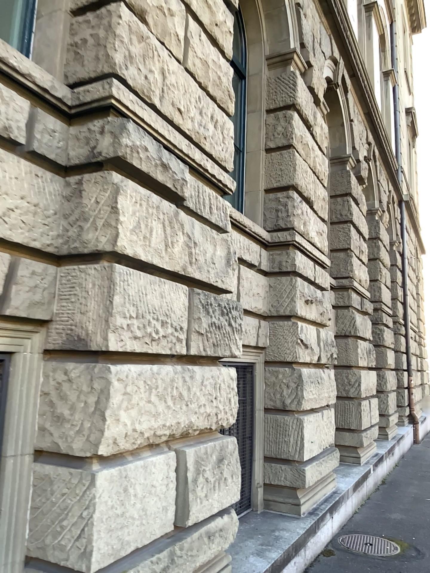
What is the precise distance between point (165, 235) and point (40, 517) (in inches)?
64.5

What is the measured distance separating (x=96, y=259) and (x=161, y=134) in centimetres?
98

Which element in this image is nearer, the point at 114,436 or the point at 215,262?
the point at 114,436

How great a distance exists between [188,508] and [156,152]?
7.09ft

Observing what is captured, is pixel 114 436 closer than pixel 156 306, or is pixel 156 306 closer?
pixel 114 436

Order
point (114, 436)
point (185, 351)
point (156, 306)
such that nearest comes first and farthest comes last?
point (114, 436) → point (156, 306) → point (185, 351)

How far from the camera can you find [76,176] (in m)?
2.60

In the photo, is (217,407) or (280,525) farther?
(280,525)

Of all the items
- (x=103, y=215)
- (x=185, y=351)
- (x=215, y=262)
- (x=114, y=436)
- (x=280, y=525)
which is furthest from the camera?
(x=280, y=525)

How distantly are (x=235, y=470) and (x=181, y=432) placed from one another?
76 cm

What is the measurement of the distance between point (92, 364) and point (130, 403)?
277mm

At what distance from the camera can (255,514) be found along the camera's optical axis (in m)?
4.74

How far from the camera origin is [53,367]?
2447 millimetres

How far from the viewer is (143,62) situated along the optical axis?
116 inches

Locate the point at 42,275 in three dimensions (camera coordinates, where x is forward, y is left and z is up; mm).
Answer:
(2490, 891, 26)

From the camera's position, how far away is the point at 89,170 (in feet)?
8.82

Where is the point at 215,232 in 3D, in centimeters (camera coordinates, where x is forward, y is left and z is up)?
(367, -1, 36)

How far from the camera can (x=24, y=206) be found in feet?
7.93

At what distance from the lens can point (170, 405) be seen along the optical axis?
9.13 feet

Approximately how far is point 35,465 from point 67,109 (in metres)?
1.90

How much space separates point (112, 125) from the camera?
2580 millimetres

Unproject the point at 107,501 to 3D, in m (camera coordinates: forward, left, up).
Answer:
(2.28, 0.51, -1.05)

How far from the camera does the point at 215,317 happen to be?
3.38 m
